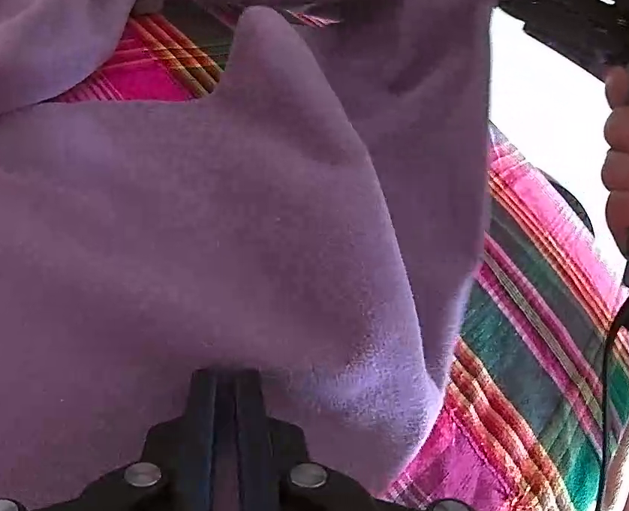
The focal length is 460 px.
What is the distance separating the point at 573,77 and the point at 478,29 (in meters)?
1.179

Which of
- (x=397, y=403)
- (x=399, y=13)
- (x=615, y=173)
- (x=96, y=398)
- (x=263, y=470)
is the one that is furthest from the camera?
(x=399, y=13)

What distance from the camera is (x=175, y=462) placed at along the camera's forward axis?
0.262ft

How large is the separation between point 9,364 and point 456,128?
0.607 ft

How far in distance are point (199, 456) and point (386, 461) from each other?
0.229 ft

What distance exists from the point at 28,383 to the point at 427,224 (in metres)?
0.153

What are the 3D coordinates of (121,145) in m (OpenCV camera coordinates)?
(-0.069, -0.040, 0.153)

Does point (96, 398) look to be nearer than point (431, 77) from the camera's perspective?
Yes

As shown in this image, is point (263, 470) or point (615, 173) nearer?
point (263, 470)

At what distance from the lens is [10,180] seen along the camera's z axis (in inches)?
5.02

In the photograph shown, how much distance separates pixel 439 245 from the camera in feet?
0.593

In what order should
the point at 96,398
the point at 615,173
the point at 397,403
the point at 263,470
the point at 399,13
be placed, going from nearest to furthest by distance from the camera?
the point at 263,470 < the point at 96,398 < the point at 397,403 < the point at 615,173 < the point at 399,13

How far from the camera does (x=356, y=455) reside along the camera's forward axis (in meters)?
0.127

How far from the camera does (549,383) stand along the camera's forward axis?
18.4 centimetres

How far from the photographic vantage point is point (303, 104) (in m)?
0.166

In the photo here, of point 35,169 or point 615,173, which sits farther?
point 615,173

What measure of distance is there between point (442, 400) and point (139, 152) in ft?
0.449

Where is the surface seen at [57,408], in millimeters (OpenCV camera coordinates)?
(-65, 40, 101)

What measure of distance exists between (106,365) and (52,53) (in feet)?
0.431

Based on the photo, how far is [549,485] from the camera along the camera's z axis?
0.501 ft

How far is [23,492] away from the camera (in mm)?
87

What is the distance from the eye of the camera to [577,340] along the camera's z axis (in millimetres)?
214

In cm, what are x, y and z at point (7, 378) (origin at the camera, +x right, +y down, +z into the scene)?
(-8.0, 3.3, 9.9)
